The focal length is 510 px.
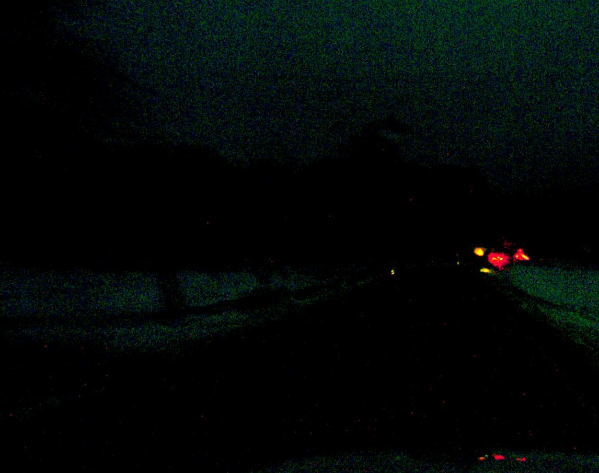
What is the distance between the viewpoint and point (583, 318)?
1275 centimetres

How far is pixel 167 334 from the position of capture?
1180 cm

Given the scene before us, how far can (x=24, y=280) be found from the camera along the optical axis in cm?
703

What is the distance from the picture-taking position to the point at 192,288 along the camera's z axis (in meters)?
24.7

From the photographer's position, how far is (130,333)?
286 inches

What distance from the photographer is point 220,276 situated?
116 feet

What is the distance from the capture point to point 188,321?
13759mm
